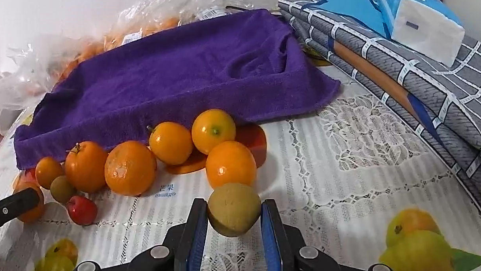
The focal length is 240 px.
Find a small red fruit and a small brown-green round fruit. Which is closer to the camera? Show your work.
Small red fruit: at (81, 210), depth ≈ 15.1 cm
Small brown-green round fruit: at (234, 203), depth ≈ 10.8 cm
Comparison: 10.8 < 15.1
Closer: small brown-green round fruit
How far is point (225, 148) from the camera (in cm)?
15.1
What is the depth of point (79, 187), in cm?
16.9
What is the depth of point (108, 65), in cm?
34.9
